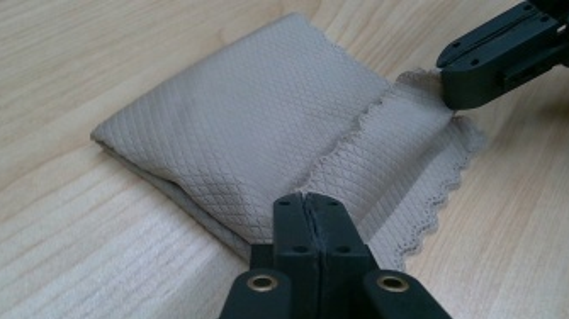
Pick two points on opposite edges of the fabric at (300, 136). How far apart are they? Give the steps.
Physical span ≈ 11.9 cm
Endpoints: (202, 61), (425, 231)
Span in pixels = √((425 - 202)² + (231 - 61)²) = 280 px
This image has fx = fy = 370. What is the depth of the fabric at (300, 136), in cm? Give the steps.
Distance = focal length · physical span / span in pixels = 370 · 11.9 / 280 = 15.7 cm
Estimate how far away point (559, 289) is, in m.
0.140
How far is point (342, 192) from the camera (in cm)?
11.4
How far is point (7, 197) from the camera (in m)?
0.130
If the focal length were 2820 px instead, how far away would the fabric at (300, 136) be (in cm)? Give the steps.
Distance = focal length · physical span / span in pixels = 2820 · 11.9 / 280 = 119.8 cm
